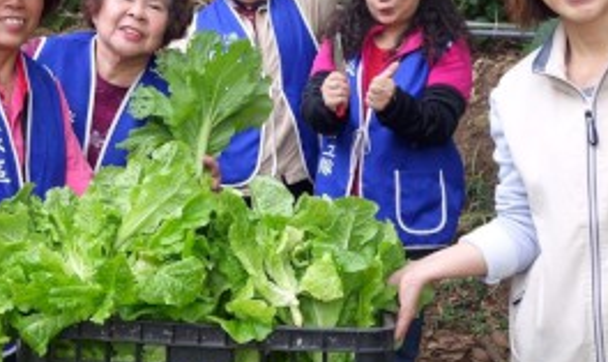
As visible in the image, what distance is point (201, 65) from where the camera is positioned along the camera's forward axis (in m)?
2.51

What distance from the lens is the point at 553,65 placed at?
2212 mm

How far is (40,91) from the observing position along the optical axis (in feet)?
8.99

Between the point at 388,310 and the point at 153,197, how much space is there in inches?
18.1

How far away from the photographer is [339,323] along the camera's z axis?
2068mm

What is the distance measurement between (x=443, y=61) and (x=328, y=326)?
56.6 inches

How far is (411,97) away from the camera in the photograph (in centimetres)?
315

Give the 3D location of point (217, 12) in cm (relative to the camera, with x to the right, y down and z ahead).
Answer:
(-26, -51, 366)

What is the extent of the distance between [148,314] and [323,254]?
32cm

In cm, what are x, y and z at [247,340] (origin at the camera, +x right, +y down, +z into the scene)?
(-9, 25, 187)

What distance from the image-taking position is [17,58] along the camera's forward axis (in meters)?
2.73

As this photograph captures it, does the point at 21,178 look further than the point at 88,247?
Yes

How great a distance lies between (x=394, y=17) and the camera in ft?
10.8

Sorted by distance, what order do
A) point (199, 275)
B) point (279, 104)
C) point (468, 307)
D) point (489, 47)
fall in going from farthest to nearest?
point (489, 47)
point (468, 307)
point (279, 104)
point (199, 275)

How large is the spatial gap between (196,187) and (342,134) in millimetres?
1288

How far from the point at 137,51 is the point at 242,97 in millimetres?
688

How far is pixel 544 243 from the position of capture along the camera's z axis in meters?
2.21

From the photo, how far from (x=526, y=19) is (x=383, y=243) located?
1.68 feet

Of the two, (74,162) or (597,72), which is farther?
(74,162)

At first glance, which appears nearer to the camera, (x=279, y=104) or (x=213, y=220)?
(x=213, y=220)

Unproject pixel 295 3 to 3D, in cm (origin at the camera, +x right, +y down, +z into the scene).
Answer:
(-3, -55, 374)

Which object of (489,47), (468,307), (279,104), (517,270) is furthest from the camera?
(489,47)

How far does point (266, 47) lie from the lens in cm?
366
